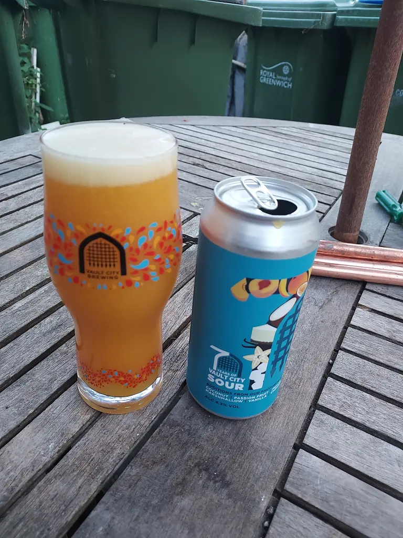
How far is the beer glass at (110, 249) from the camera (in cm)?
22.3
